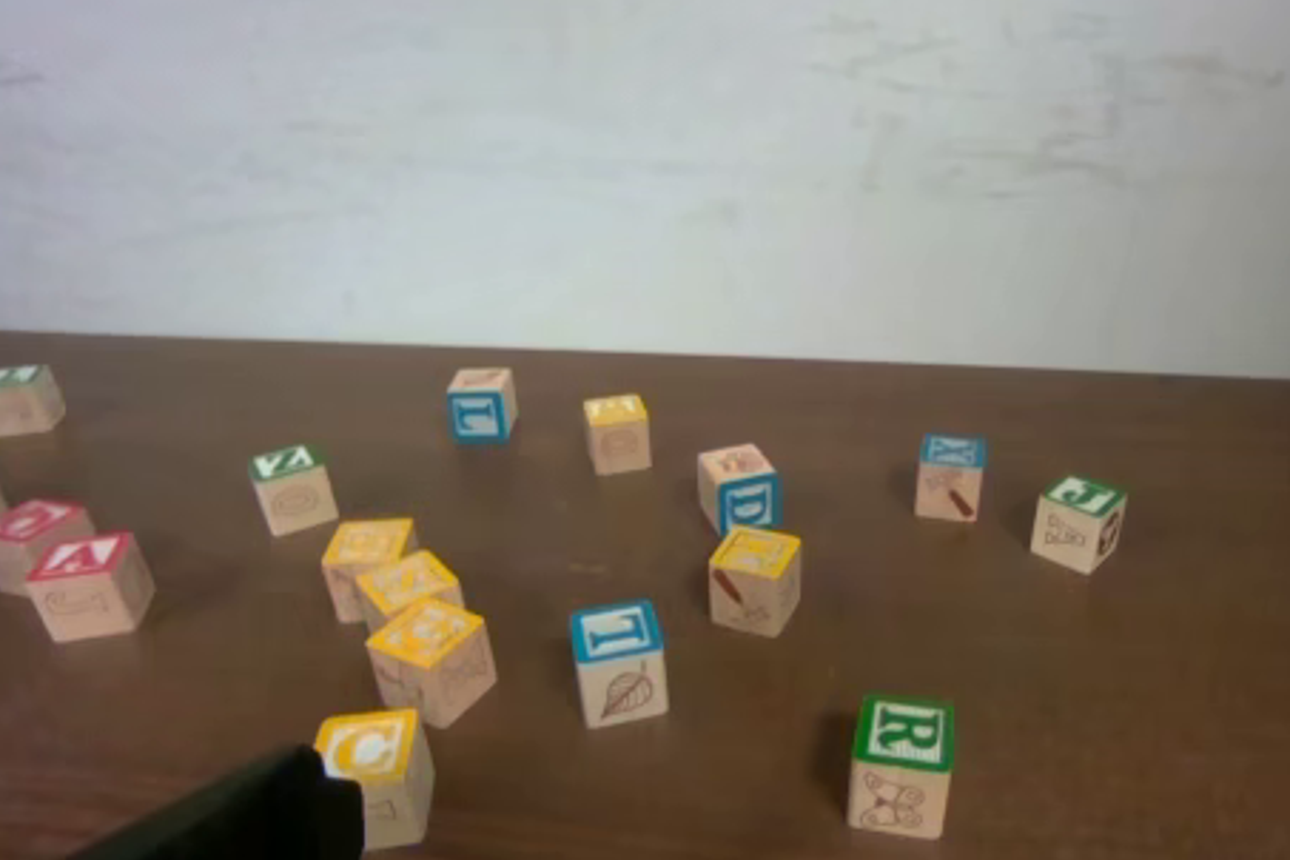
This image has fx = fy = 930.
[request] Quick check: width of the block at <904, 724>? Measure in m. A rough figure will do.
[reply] About 0.03 m.
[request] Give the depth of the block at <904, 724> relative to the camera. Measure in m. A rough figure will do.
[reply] That's 0.30 m.
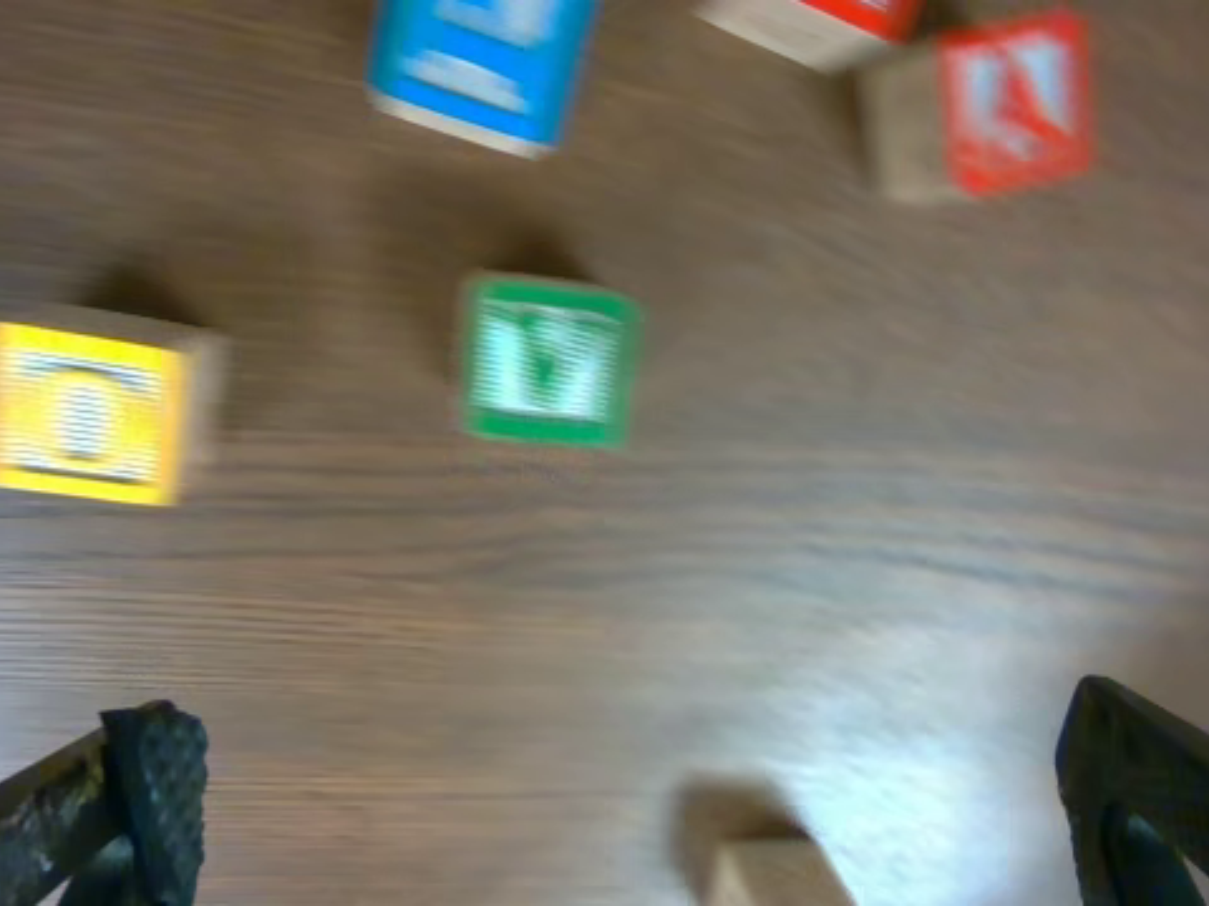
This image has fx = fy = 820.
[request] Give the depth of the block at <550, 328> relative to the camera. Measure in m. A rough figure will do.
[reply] That's 0.16 m.
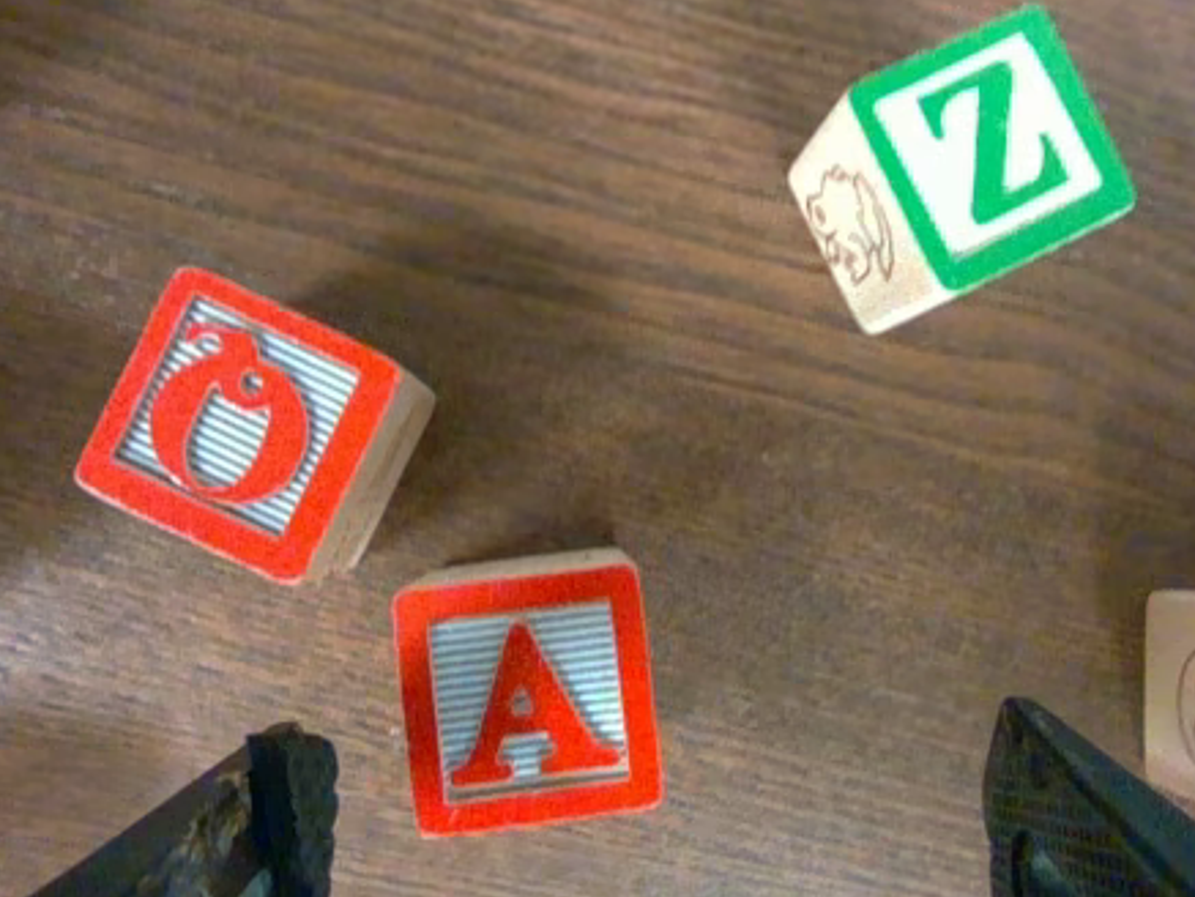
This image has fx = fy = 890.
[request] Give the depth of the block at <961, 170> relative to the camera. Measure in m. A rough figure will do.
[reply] That's 0.12 m.
